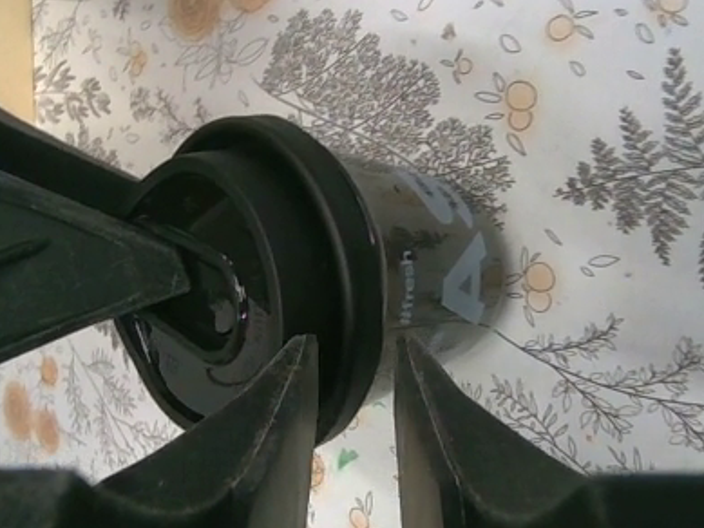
From this vantage point, how far off is the spot at (661, 125)? Round it.
Answer: 21 centimetres
From the camera's point of view, is the spot at (444, 422) more than 5.9 centimetres away? Write 1 for yes and 0 for no.
Answer: 1
As seen in the photo, which lies farther from the camera: the spot at (313, 507) or the spot at (127, 234)?
Answer: The spot at (313, 507)
What's the distance to the spot at (107, 371) from the camera position? Round it.
Answer: 40 centimetres
